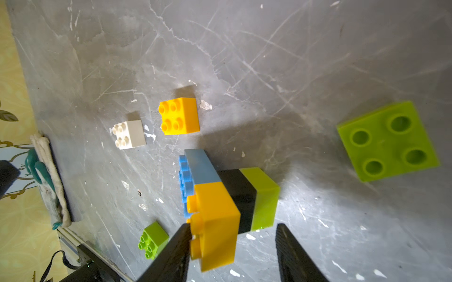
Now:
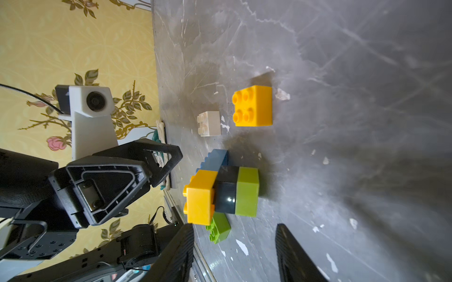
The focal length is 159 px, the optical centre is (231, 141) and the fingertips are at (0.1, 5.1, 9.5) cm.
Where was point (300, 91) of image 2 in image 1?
[219, 103]
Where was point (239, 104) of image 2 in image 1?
[167, 114]
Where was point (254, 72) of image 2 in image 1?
[177, 84]
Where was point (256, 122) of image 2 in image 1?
[186, 130]
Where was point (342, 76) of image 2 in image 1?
[246, 94]
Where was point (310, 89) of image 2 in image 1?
[226, 101]
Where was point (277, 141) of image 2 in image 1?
[205, 144]
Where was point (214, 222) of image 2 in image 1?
[149, 236]
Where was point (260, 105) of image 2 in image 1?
[187, 115]
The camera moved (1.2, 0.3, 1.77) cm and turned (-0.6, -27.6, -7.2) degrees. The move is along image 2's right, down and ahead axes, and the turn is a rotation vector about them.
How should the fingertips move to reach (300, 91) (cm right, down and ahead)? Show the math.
Match in image 1: (219, 103)
Lens distortion: small
With the camera's turn undone = (219, 103) rotated by (0.6, 27.6, 7.2) degrees = (305, 101)
Parallax in y = 101 - 91 = 10 px
Pixels from centre = 101 - 141 = -40 px
Depth = (focal length · move down - pixels from centre · move ahead) / parallax = (159 · 0.3 - (-40) · 1.77) / 10 = (47.7 - (-70.8)) / 10 = 118.5 / 10 = 11.8 cm
Right of the camera ≈ 5.1 cm
Down from the camera ≈ -3.5 cm
Offset = (right, down, depth) - fingertips = (5.1, -3.5, 11.8) - (0.1, 5.1, 9.5) = (5.0, -8.6, 2.3) cm
Between the fingers? no
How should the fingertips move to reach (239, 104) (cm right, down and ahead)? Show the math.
Match in image 1: (167, 114)
Lens distortion: small
With the camera's turn undone = (167, 114) rotated by (0.6, 27.6, 7.2) degrees = (250, 111)
Parallax in x = 250 - 239 = 11 px
Pixels from centre = 250 - 231 = 19 px
Depth = (focal length · move right - pixels from centre · move ahead) / parallax = (159 · 1.2 - 19 · 1.77) / 11 = (190.8 - 33.63) / 11 = 157.17 / 11 = 14.3 cm
Right of the camera ≈ 0.8 cm
Down from the camera ≈ -3.1 cm
Offset = (right, down, depth) - fingertips = (0.8, -3.1, 14.3) - (0.1, 5.1, 9.5) = (0.7, -8.2, 4.8) cm
Between the fingers? no
